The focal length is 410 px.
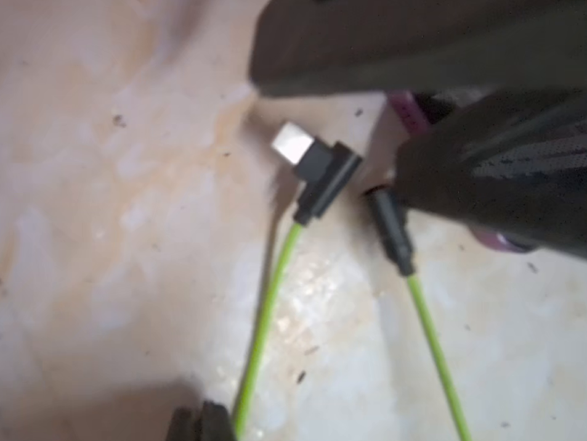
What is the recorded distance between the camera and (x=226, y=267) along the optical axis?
0.103 m

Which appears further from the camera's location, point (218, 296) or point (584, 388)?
point (584, 388)

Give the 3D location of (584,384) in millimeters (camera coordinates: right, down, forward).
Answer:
(84, 45, 151)

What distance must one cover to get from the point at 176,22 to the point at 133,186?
4.0 cm

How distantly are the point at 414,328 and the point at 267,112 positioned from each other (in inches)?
2.69

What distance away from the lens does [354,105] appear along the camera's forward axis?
119 mm

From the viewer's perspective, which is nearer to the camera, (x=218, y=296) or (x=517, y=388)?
(x=218, y=296)

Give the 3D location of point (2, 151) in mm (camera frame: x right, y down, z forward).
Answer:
(-65, -14, 81)

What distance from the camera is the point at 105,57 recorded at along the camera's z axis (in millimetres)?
90

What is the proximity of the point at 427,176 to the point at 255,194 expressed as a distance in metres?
0.040

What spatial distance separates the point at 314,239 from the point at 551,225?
1.88 inches

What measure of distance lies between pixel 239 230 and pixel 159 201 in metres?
0.022

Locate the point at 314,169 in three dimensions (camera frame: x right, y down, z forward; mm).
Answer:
(4, -12, 103)

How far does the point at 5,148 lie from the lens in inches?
3.18

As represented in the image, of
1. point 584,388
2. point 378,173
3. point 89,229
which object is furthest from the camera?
point 584,388

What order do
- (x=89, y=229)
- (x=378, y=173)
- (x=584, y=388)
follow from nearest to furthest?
(x=89, y=229) < (x=378, y=173) < (x=584, y=388)

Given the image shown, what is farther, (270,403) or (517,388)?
(517,388)

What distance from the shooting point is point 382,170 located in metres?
0.123

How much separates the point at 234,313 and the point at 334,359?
30 millimetres

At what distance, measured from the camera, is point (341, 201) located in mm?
117

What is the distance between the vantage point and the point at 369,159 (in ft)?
0.397

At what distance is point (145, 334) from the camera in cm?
9.5

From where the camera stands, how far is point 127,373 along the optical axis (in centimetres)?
9.3
